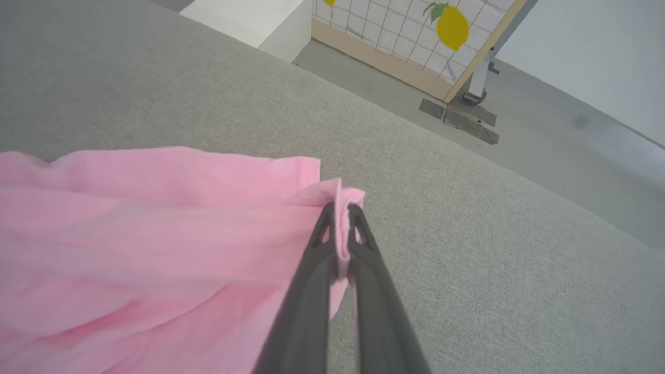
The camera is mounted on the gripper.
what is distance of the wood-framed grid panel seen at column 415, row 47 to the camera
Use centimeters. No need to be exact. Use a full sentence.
The distance between the lens and the wood-framed grid panel seen at column 415, row 47 is 66 centimeters.
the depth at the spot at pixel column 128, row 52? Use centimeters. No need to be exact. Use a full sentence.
The estimated depth of the spot at pixel column 128, row 52 from the camera is 26 centimeters.
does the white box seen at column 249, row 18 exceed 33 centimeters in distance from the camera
Yes
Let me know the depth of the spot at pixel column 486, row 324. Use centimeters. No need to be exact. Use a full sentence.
From the lens, the spot at pixel column 486, row 324 is about 20 centimeters away.
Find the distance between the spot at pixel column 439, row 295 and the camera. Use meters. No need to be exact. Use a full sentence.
Along the camera's viewing axis, the spot at pixel column 439, row 295 is 0.21 meters out.
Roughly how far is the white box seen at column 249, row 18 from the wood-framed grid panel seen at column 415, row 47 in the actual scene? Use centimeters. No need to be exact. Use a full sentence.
The straight-line distance between the white box seen at column 249, row 18 and the wood-framed grid panel seen at column 415, row 47 is 42 centimeters.
